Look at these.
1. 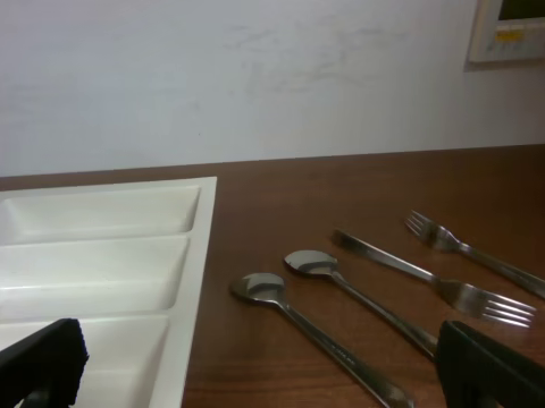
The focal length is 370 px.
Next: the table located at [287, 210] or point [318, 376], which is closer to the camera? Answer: That would be point [318, 376].
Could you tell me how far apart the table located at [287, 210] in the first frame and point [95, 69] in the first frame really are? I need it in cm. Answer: approx 36 centimeters
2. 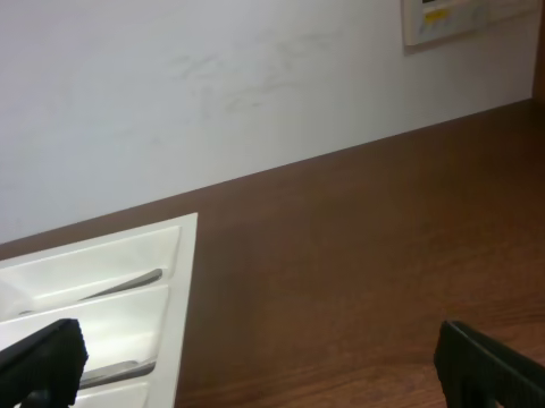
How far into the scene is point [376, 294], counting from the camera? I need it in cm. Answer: Approximately 34 centimeters.
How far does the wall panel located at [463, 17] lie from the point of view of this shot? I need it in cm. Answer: 56 centimeters or so.
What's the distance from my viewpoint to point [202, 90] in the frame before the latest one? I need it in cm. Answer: Close to 56 centimeters.
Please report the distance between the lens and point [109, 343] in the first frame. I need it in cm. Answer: The depth is 25 centimeters.
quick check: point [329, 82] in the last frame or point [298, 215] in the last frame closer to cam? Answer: Point [298, 215] in the last frame, by the look of it.
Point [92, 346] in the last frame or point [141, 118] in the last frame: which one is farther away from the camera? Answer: My answer is point [141, 118] in the last frame.
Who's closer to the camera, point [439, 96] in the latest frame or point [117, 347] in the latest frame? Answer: It's point [117, 347] in the latest frame.
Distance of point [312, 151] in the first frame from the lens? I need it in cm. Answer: It's about 62 centimeters away.
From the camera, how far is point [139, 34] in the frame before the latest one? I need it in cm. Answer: Estimated at 52 centimeters.
